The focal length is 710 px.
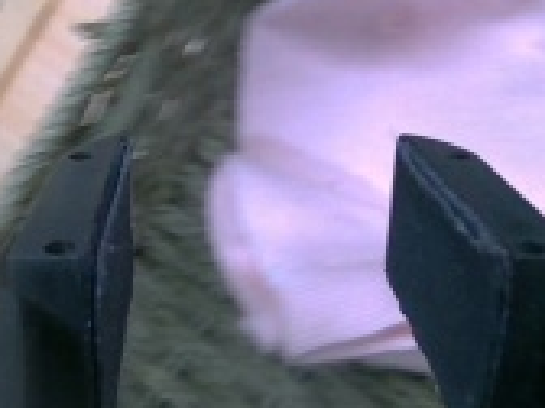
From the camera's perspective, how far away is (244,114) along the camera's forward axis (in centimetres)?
17.5

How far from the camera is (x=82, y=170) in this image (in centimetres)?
9.2

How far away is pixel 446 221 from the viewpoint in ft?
0.28

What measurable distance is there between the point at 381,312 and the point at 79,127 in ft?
0.22

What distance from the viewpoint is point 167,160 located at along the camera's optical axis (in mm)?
176

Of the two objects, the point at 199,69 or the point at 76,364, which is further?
the point at 199,69

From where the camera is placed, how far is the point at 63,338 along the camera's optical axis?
0.237 feet

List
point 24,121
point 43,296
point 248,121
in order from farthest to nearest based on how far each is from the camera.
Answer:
1. point 24,121
2. point 248,121
3. point 43,296

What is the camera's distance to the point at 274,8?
156 mm

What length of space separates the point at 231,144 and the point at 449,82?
2.19 inches

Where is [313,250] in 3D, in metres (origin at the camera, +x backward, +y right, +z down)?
(-0.151, 0.008, 0.010)

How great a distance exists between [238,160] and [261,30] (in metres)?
0.03

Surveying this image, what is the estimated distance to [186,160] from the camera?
18.5 cm

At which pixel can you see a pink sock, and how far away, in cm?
[342,95], 17.6 cm

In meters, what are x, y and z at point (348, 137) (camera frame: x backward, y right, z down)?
(-0.176, 0.018, -0.017)

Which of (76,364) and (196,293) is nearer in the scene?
(76,364)

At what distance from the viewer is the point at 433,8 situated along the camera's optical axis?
16.1cm
